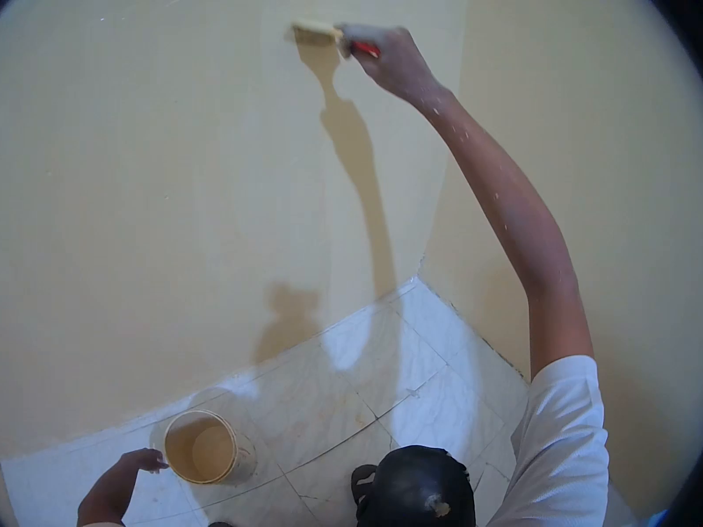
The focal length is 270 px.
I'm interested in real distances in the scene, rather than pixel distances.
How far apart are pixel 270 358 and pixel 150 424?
466 mm

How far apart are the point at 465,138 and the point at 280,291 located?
20.86 inches

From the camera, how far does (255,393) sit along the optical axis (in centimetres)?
67.7

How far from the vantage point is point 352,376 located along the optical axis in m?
0.742

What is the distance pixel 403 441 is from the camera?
607 millimetres

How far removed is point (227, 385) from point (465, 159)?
2.649 ft

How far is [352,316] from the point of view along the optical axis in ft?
3.006

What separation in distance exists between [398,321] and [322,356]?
0.292m

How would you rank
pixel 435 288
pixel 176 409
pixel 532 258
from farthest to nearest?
pixel 435 288
pixel 176 409
pixel 532 258

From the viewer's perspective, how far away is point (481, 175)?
261 millimetres

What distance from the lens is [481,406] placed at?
689 millimetres

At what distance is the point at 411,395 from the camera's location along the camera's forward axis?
2.320 feet

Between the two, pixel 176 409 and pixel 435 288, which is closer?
pixel 176 409

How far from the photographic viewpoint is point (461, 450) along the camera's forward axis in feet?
1.913

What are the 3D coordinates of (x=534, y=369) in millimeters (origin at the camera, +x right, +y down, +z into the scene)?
(189, 106, 215)

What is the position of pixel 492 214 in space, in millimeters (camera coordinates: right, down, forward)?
(162, -55, 276)

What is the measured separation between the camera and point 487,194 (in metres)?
0.268

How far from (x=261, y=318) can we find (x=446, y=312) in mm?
647

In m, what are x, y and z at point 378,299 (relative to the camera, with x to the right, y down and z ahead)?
(0.094, 0.125, 0.943)

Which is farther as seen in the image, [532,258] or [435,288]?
[435,288]

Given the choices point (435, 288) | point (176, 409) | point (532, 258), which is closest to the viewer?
point (532, 258)

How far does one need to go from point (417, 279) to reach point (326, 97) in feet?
2.575
